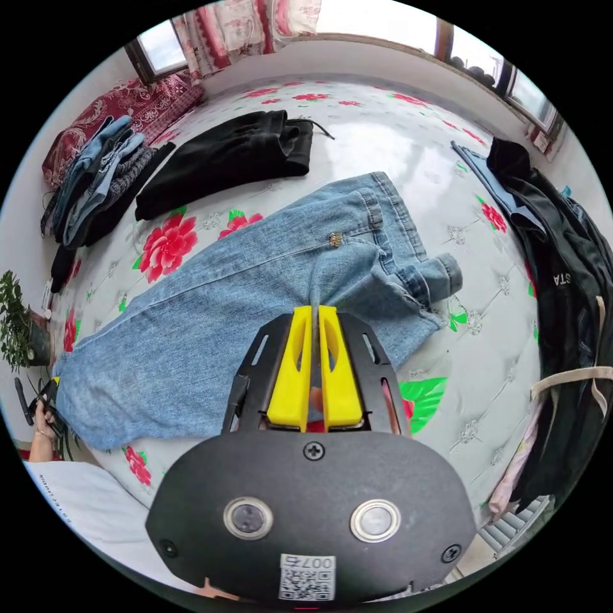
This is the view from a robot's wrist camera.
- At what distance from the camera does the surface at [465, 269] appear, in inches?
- 7.5 in
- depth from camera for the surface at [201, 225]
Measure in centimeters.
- 23.9 cm
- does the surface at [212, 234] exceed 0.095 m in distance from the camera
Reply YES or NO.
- YES
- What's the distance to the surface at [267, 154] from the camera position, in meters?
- 0.207 m
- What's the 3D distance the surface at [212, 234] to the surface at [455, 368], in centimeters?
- 37.2 cm
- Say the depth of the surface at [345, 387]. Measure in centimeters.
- 6.9 cm
